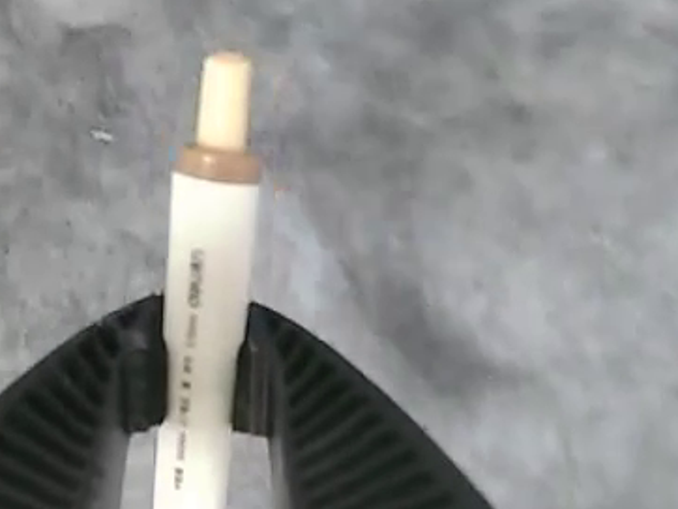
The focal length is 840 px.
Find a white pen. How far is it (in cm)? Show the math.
Position in the image: (201, 266)
Edge pixels: (166, 345), (239, 349)
Apparent span = sqrt((239 - 166)^2 + (349 - 345)^2) = 73 px
True span: about 1.1 cm
Depth = focal length * true span / apparent span = 840 * 1.1 / 73 = 12.7 cm
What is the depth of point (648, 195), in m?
0.168
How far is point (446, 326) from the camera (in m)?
0.182
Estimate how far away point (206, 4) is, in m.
0.152
